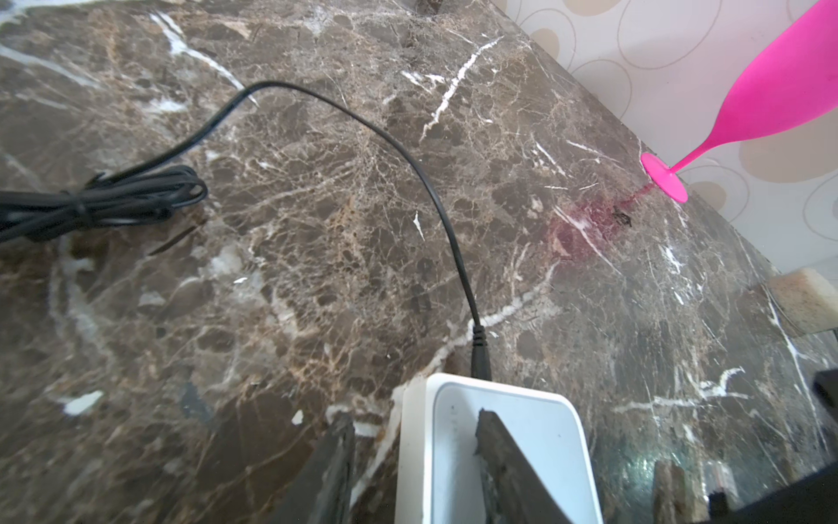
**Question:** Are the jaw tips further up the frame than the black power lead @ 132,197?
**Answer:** nope

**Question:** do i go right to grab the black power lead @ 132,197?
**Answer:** nope

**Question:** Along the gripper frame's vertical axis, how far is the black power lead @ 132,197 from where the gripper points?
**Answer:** 6.1 cm up

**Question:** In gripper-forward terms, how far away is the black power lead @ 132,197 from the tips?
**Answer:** 3.9 cm

